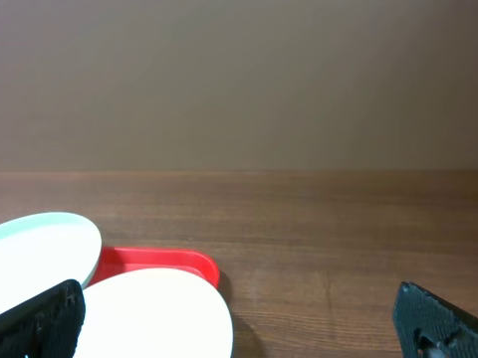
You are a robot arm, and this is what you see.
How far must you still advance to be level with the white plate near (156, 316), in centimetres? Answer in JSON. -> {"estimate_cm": 15}
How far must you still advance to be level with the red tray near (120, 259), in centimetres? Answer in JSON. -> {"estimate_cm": 24}
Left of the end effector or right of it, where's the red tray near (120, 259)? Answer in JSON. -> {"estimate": "left"}
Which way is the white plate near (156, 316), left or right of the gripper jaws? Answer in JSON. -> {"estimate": "left"}
